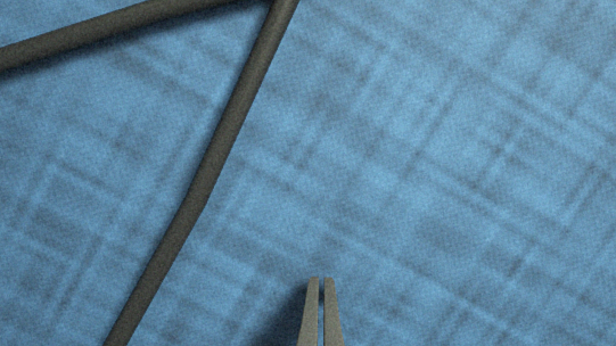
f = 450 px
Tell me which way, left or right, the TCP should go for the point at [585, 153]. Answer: right
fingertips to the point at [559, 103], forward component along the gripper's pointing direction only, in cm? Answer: roughly 2.1cm
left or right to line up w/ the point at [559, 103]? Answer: right
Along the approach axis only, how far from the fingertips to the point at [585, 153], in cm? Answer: roughly 1.7cm
